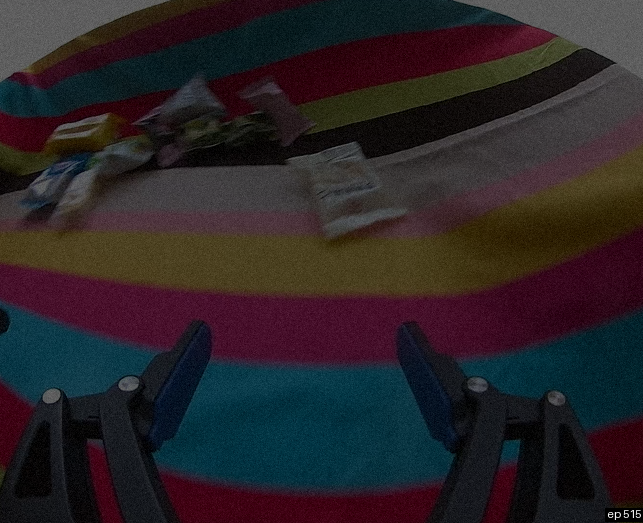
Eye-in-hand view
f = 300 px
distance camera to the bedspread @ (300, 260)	204 millimetres
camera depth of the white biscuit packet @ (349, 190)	230 millimetres
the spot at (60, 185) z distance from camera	231 millimetres
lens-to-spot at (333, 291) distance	190 millimetres
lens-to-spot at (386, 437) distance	134 millimetres
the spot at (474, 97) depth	220 millimetres
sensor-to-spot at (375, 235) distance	218 millimetres
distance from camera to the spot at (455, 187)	207 millimetres
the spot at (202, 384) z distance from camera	148 millimetres
